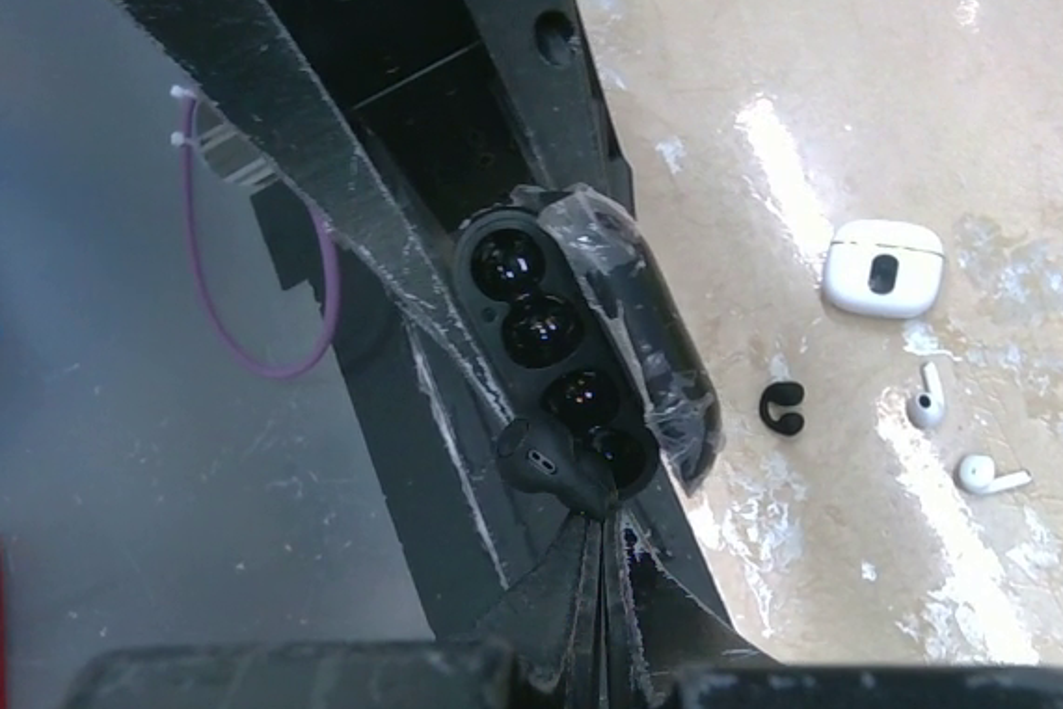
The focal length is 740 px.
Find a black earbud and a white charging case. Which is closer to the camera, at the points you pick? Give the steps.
Black earbud: pixel (540, 458), depth: about 13.2 cm
White charging case: pixel (883, 272), depth: about 33.9 cm
Depths: 13.2 < 33.9
Closer: black earbud
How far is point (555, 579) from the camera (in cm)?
10.1
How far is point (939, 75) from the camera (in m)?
0.36
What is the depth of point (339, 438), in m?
0.42
